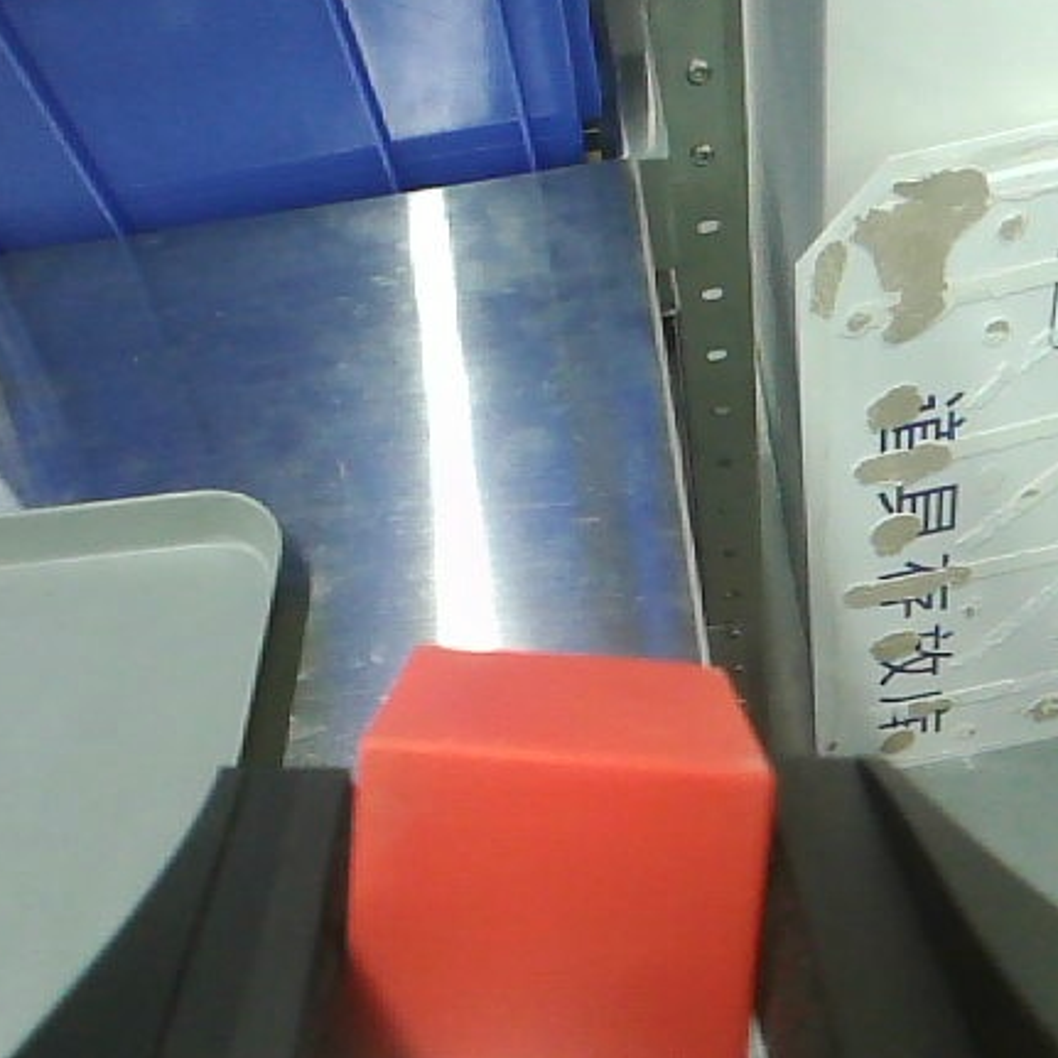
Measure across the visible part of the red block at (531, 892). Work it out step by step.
True size ≈ 3.2 cm
Edge pixels: (351, 878), (760, 912)
Size in pixels = √((760 - 351)² + (912 - 878)²) = 410 px
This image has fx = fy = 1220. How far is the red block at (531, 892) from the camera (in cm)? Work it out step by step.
Depth = focal length · true size / size in pixels = 1220 · 3.2 / 410 = 9.5 cm
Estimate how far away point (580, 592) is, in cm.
37.0
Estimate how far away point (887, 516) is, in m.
0.948
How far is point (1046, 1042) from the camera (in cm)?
7.0
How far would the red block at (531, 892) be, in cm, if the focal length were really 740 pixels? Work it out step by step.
Depth = focal length · true size / size in pixels = 740 · 3.2 / 410 = 5.8 cm
